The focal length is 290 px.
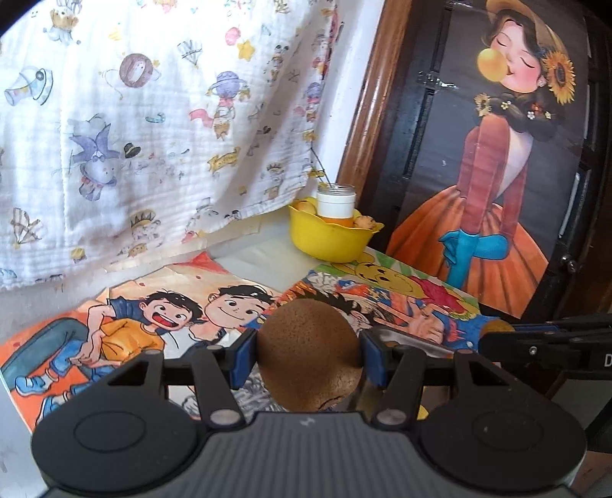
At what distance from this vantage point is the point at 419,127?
805 mm

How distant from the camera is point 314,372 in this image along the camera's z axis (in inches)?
4.94

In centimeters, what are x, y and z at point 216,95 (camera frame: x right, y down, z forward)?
(-10.4, -19.3, 26.9)

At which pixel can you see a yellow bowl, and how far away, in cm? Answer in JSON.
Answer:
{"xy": [327, 237], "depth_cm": 56.3}

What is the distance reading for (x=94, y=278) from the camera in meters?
0.274

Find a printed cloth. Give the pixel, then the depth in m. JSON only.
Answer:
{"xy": [153, 115], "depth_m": 0.213}

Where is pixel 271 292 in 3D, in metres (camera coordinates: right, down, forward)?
(-0.058, 0.042, 0.436)

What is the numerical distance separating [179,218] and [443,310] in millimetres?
446

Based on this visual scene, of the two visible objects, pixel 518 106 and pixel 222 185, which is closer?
pixel 222 185

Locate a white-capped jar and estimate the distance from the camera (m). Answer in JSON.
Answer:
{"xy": [336, 205], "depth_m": 0.573}

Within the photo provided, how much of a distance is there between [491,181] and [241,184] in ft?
2.600

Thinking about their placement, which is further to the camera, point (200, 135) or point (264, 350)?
point (200, 135)

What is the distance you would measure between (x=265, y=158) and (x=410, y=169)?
1.884ft

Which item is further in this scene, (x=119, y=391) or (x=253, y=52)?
(x=253, y=52)

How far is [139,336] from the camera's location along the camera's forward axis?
0.263 metres

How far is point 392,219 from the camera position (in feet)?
3.046

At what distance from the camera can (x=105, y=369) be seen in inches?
8.00

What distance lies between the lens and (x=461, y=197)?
821mm

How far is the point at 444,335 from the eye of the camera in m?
0.424

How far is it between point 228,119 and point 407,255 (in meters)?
0.789
